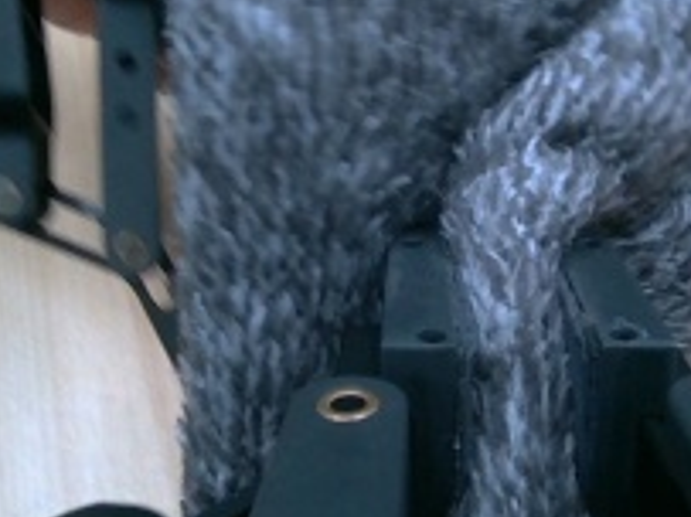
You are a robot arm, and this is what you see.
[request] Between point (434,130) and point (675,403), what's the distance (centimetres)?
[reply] 4.2 centimeters.
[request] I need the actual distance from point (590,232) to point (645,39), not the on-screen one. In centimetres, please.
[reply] 2.5 centimeters.
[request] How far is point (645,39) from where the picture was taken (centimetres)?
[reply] 8.4 centimeters.
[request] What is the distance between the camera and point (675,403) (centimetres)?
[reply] 6.7 centimeters.
